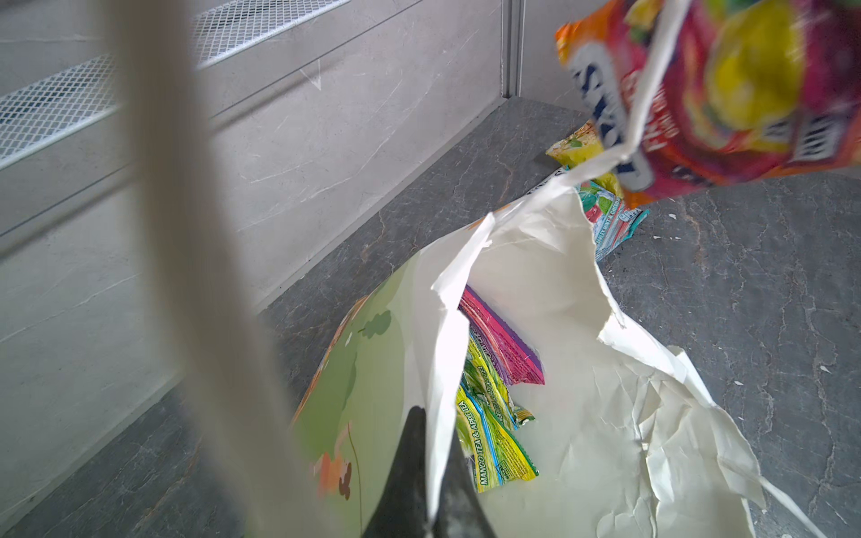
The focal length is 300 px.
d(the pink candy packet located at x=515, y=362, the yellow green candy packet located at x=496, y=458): 3 inches
